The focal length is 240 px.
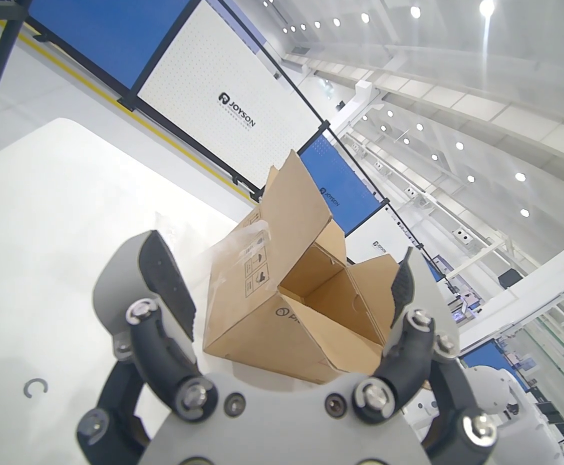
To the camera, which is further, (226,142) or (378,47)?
(378,47)

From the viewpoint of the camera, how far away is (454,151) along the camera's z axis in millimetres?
6830

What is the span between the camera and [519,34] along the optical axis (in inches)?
148.49

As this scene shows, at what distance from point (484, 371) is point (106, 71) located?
2.762m

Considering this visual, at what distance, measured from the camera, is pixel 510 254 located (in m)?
6.023

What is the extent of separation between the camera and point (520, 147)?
16.987 ft

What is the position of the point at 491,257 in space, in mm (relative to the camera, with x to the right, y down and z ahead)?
(5971, 707, 6490)

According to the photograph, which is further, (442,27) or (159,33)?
(442,27)

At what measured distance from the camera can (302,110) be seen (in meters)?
2.328

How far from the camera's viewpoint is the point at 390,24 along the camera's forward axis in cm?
609.6

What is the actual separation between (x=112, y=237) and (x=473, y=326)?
24.676ft

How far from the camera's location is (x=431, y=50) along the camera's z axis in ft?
18.724

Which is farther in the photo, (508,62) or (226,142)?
(508,62)

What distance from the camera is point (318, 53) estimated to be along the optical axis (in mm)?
8571

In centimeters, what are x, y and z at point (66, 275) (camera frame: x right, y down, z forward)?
(-26.1, 5.1, 27.9)

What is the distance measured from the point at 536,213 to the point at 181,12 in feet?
27.835

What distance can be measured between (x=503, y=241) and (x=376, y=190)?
18.751ft
